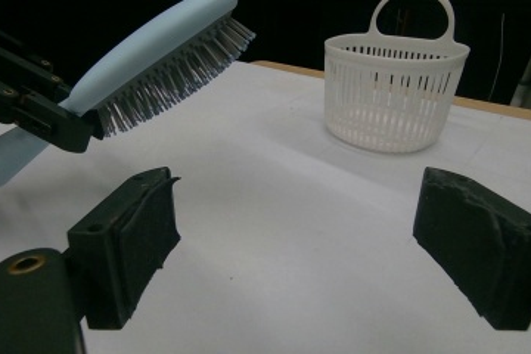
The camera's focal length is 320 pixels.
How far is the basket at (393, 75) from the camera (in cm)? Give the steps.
True size ≈ 12.2 cm
Endpoints: (325, 75), (459, 75)
Size in pixels = 459 - 325 = 134 px
Depth = focal length · true size / size in pixels = 320 · 12.2 / 134 = 29.1 cm
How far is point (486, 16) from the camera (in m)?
1.374
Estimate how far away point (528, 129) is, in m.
0.355
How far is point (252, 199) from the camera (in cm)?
26.8
